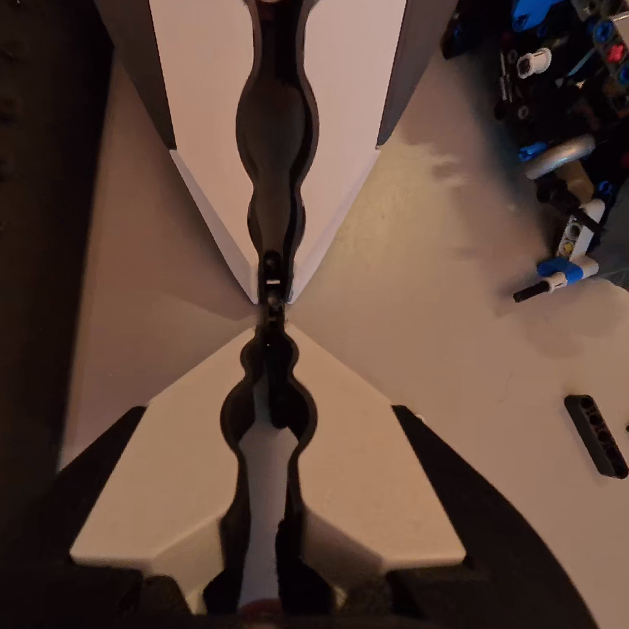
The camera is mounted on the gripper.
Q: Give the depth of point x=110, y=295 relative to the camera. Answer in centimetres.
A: 15.9 centimetres
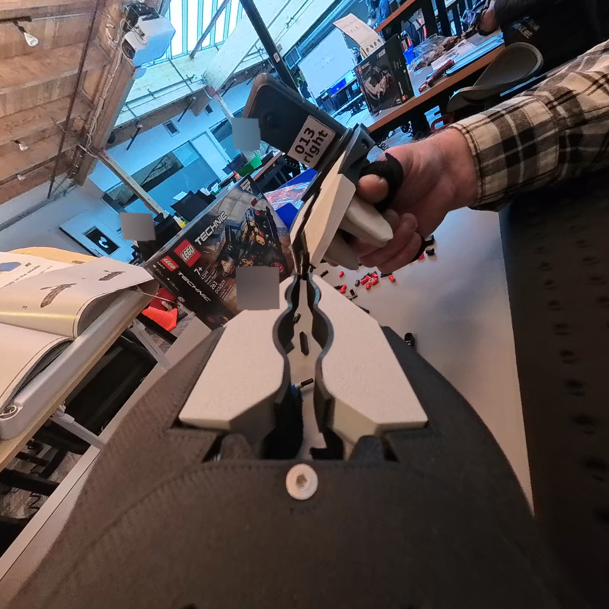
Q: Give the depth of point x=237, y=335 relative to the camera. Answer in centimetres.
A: 9.1 centimetres
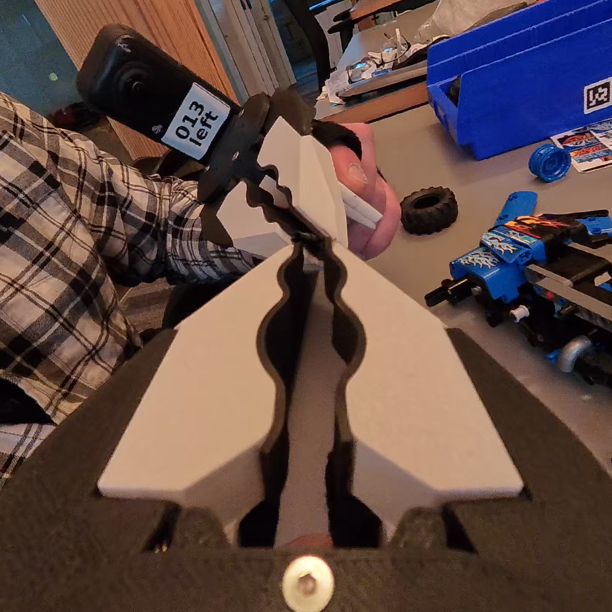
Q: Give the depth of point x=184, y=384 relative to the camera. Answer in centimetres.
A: 8.2 centimetres
